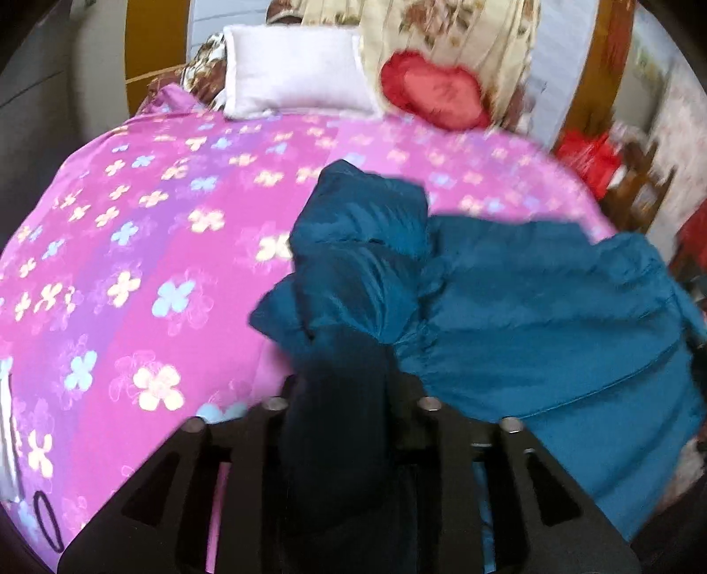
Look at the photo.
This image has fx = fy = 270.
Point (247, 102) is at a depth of 19 in.
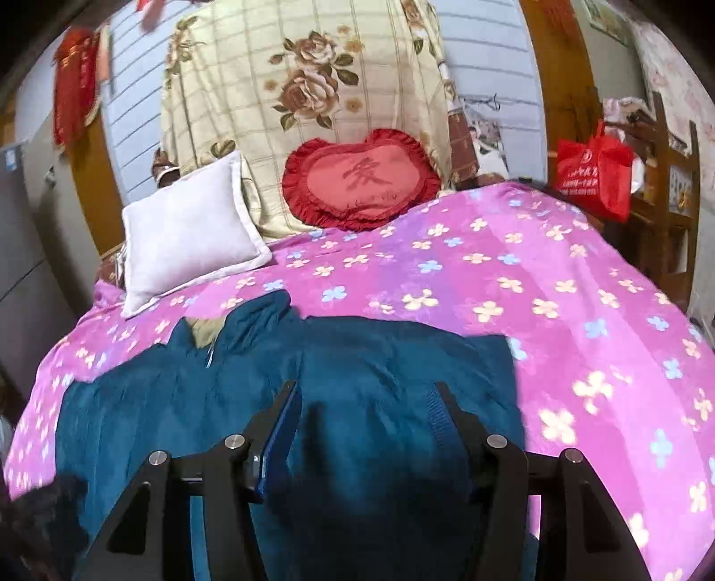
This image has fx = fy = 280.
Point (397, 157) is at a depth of 29 in.
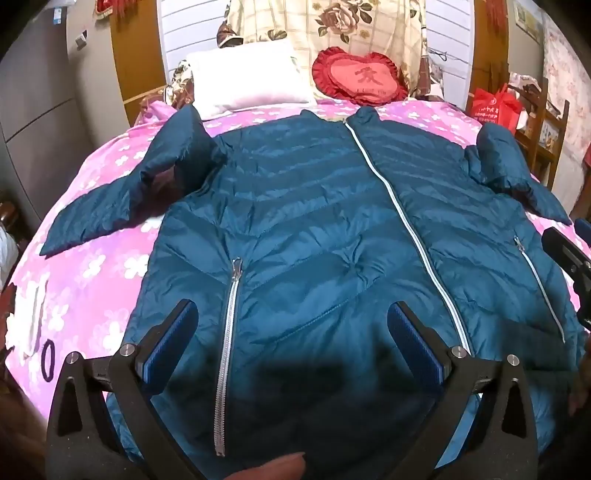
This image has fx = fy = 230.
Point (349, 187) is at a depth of 10 in.
